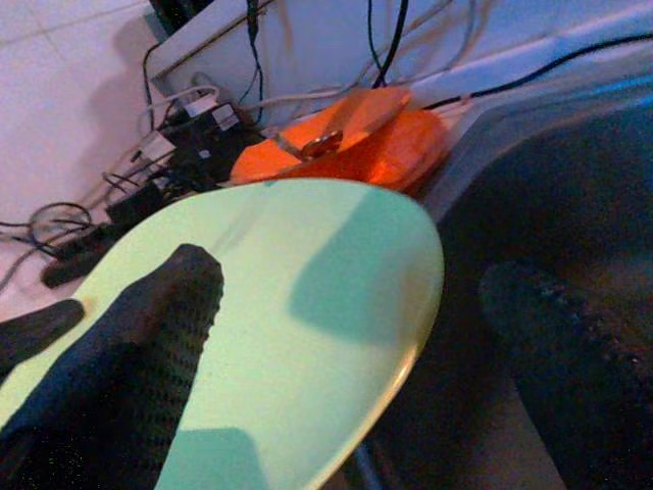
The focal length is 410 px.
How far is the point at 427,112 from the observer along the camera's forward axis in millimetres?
399

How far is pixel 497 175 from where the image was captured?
31.9 centimetres

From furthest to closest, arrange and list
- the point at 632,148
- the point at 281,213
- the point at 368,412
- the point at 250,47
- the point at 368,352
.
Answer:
the point at 250,47, the point at 632,148, the point at 281,213, the point at 368,352, the point at 368,412

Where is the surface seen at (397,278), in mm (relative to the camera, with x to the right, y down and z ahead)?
(27, 14, 149)

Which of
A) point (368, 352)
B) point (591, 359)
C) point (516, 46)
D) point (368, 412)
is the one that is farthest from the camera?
point (516, 46)

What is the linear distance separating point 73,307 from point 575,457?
262 mm

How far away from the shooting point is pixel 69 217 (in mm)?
691

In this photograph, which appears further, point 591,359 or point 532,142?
point 532,142

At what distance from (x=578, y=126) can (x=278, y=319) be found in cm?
28.6

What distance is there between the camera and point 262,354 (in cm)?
16.1

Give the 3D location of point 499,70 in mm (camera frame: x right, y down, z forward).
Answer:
(183, -175, 420)

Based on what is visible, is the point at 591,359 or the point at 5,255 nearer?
the point at 591,359

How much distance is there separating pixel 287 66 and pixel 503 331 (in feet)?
1.862

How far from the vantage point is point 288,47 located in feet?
1.830

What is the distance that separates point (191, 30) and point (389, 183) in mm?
488

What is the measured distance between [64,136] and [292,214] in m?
0.662

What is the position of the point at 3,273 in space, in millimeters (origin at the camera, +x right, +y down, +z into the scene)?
(-505, 52, 641)

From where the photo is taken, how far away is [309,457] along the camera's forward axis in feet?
0.359

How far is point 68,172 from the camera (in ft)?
2.288

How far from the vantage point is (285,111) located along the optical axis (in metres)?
0.642

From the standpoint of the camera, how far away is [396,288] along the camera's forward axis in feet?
0.478

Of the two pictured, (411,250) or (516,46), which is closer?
(411,250)

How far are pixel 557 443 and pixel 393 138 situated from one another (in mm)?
334
